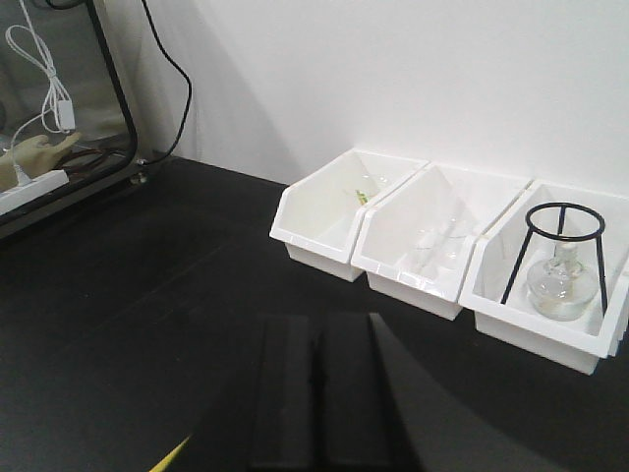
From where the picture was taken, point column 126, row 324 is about 70.9 cm away.
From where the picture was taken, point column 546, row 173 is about 67.4 cm away.
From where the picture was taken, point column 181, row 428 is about 53.9 cm away.
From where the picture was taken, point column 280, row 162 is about 103.2 cm away.
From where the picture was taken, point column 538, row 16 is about 59.0 cm away.
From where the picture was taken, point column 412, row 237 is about 74.5 cm away.
